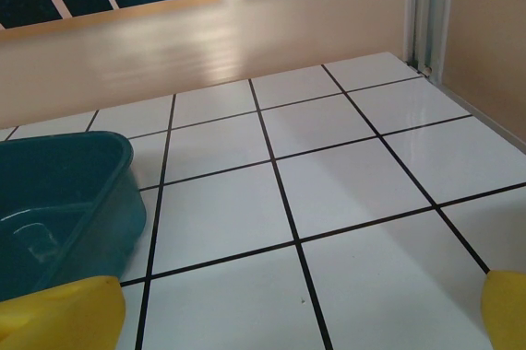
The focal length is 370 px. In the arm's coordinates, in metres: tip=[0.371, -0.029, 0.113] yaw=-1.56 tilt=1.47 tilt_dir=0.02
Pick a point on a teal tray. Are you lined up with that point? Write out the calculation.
Teal tray: at (52, 202)
Where the gripper would land if lowered straight down: below the image
Offset right in the image ~ -0.211 m
Offset up in the image ~ 0.170 m
Image right, in the arm's axes = (cos(yaw), sin(yaw)) = (cos(-1.56), sin(-1.56)) = (0.011, -1.000)
Image up, in the arm's axes = (-sin(yaw), cos(yaw)) = (1.000, 0.011)
Move = offset right * image right + offset up * image up = -0.211 * (0.011, -1.000) + 0.170 * (1.000, 0.011) = (0.168, 0.213) m
New position = tip + move = (0.371, -0.029) + (0.168, 0.213) = (0.539, 0.184) m
Length of the move = sqrt(0.168**2 + 0.213**2) = 0.271 m
Lined up (within 0.02 m)? 0.271 >= 0.02, so no
